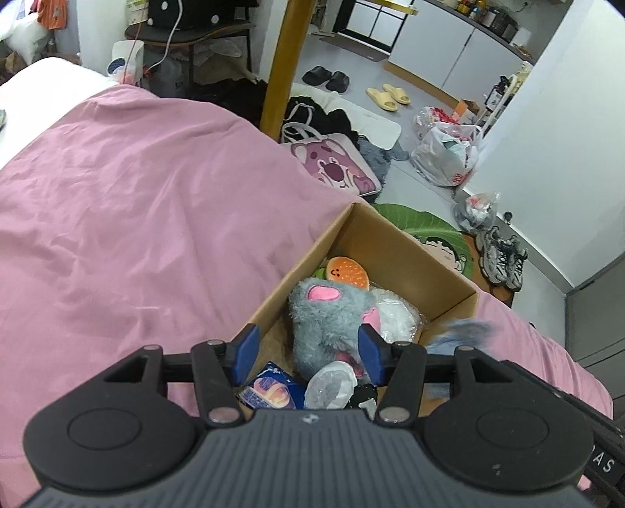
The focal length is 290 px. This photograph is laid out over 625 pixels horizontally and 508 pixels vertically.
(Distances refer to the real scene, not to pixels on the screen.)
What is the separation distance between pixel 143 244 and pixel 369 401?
0.914 ft

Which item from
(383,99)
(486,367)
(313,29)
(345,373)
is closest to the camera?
(486,367)

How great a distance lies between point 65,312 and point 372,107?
1671mm

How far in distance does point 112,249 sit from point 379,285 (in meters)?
0.299

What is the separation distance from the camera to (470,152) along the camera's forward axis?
1068 mm

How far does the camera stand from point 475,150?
1077 millimetres

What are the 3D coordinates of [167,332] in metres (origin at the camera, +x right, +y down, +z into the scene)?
(-0.132, 0.066, 0.243)

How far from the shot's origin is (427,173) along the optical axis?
1.203m

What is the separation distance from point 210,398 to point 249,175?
0.333 metres

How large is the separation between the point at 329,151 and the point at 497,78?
1680 millimetres

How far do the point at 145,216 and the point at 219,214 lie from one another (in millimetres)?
91

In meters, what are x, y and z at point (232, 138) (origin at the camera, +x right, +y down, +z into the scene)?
(-0.111, -0.177, 0.382)

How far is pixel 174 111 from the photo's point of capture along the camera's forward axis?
37.0cm

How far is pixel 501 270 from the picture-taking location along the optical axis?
0.962 metres

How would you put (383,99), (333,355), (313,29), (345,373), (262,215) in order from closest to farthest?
(345,373) < (333,355) < (262,215) < (383,99) < (313,29)

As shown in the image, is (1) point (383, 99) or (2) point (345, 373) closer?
(2) point (345, 373)

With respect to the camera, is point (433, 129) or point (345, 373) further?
point (433, 129)

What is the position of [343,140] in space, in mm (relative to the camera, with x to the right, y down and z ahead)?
(131, -463, 1042)

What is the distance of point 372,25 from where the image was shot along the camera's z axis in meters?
2.011

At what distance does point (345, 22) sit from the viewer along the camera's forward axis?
2089 millimetres

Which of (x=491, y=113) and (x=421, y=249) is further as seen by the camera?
(x=491, y=113)

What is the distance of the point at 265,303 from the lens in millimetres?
188

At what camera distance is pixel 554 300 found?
109.4 centimetres
